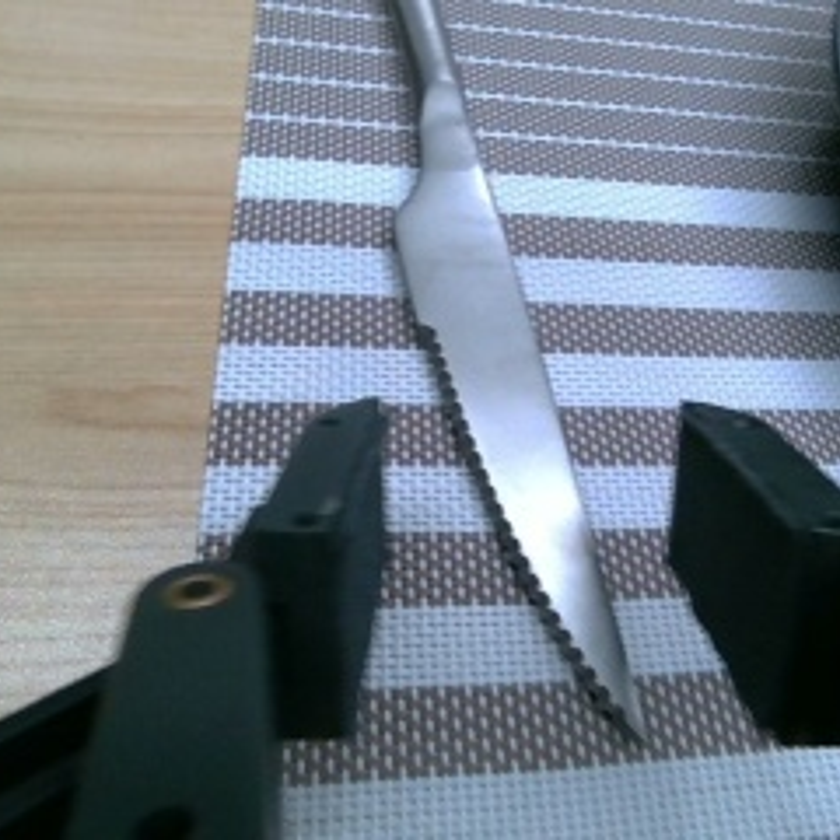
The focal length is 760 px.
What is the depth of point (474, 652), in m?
0.11
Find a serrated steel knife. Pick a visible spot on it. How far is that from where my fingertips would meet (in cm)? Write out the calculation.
Where the fingertips would meet: pixel (528, 469), depth: about 11.4 cm
Serrated steel knife: pixel (495, 351), depth: about 13.2 cm
Forward = object depth - fingertip depth = 13.2 - 11.4 = 1.8 cm
Right of the fingertips: about -0.4 cm
Down from the fingertips: about -1.9 cm
Total distance = sqrt(forward^2 + right^2 + down^2) = sqrt(1.8^2 + (-0.4)^2 + (-1.9)^2) = 2.6 cm
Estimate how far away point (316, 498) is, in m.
0.07
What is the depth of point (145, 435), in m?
0.12
